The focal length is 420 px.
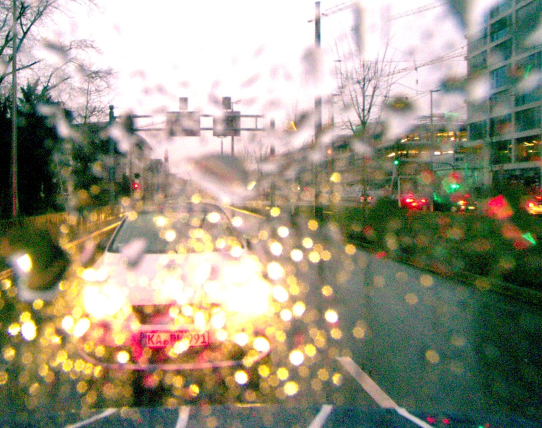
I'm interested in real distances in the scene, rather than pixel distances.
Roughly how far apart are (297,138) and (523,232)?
38.5ft

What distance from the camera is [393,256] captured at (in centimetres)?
1015

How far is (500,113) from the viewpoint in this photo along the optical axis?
196 feet

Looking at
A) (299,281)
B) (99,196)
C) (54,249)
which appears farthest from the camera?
(99,196)

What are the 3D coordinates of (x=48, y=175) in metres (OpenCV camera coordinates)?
(-11.37, -1.96, 19.43)

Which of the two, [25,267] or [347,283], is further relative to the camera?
[25,267]

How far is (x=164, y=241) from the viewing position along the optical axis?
20.5ft

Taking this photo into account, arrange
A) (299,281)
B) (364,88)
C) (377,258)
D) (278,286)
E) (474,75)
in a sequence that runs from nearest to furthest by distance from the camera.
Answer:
1. (278,286)
2. (299,281)
3. (377,258)
4. (364,88)
5. (474,75)

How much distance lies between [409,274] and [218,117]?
2184 cm

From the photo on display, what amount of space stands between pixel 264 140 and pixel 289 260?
2493 cm

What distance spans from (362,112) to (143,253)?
1073 centimetres

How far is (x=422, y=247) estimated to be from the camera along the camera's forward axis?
11.9 meters

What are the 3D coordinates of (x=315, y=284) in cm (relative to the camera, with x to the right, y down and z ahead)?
(68, 124, 781)

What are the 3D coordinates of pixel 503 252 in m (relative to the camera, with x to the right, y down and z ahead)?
(5.31, 0.88, 11.32)

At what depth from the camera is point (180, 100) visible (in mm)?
28003

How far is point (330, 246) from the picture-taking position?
13.0 m

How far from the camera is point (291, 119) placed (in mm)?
24041

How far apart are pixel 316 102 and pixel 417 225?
22.0 ft

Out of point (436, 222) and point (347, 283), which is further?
point (436, 222)

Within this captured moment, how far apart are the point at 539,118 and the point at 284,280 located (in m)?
56.0

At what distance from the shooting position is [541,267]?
943cm

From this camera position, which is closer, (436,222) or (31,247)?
(31,247)

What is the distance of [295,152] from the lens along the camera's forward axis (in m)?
24.4
